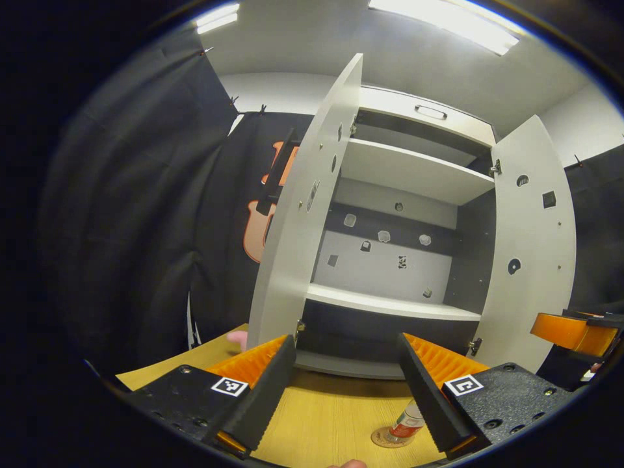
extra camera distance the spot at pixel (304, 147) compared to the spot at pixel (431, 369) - 5.7 in
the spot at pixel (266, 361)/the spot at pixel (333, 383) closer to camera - the spot at pixel (266, 361)
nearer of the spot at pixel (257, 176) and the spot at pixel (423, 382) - the spot at pixel (423, 382)
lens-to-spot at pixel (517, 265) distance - 11.2 in
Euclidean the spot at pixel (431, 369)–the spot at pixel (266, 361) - 3.8 in
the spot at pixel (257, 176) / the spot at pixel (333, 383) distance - 41.3 in
